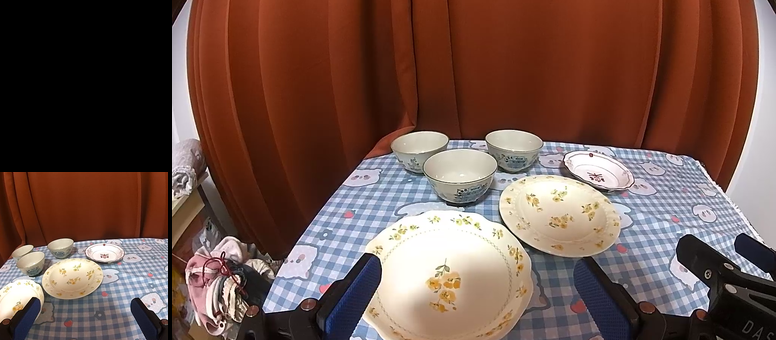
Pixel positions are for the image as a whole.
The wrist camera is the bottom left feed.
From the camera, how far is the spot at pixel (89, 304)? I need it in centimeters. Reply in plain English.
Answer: From the viewpoint of this photo, the spot at pixel (89, 304) is 28.6 cm away.
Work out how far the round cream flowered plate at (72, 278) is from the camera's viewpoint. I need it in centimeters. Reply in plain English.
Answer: The z-distance from the camera to the round cream flowered plate at (72, 278) is 38.0 cm.
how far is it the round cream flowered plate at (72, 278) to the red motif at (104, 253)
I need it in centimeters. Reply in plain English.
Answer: The actual distance between the round cream flowered plate at (72, 278) and the red motif at (104, 253) is close to 21.9 cm.
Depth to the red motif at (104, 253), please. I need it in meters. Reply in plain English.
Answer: The estimated depth of the red motif at (104, 253) from the camera is 0.519 m.
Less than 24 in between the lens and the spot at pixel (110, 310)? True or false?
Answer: True
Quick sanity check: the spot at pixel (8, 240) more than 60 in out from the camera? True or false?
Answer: False
